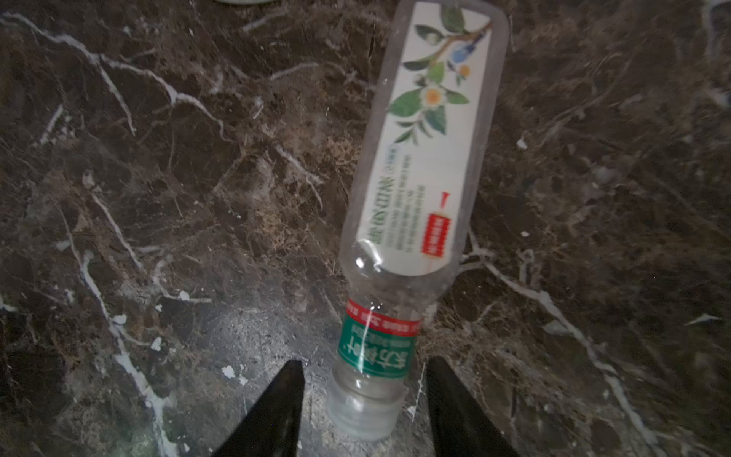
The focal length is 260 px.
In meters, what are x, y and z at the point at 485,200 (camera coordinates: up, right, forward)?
(0.016, 0.080, 0.171)

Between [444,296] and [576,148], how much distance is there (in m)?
0.13

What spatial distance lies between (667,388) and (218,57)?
377 millimetres

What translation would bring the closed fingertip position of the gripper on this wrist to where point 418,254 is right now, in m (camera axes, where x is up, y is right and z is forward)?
(0.038, 0.025, 0.022)

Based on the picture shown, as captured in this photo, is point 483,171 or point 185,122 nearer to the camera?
point 483,171

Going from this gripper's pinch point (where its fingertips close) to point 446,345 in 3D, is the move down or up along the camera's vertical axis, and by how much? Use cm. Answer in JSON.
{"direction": "down", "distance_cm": 2.1}

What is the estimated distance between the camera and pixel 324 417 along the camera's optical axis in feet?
0.56

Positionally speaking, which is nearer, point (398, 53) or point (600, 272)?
point (398, 53)

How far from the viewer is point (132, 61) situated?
0.23 metres

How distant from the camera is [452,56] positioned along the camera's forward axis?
0.12 metres

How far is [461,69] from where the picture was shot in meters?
0.12

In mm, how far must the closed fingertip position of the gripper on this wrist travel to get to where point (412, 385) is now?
88

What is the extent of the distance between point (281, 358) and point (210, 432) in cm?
7.1

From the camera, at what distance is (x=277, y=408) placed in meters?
0.07

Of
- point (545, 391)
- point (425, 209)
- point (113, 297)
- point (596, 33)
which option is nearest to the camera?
point (425, 209)

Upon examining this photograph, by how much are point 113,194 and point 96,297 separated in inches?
3.18

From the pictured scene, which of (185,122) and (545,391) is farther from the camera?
(185,122)

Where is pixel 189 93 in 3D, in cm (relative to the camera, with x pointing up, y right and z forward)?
(10.6, -15.1, 21.8)

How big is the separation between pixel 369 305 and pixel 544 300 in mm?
114

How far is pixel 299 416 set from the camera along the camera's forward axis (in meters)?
0.10

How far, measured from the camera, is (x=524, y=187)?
16.8cm

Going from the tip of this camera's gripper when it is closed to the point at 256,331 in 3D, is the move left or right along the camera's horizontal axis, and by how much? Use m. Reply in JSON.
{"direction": "left", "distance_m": 0.077}

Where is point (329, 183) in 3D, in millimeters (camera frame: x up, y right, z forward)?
(29, -26, 189)

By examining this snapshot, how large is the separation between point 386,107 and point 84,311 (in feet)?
0.92

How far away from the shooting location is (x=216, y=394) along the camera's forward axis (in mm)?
182

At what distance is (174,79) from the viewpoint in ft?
0.73

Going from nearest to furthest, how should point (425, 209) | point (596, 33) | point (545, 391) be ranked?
point (425, 209), point (545, 391), point (596, 33)
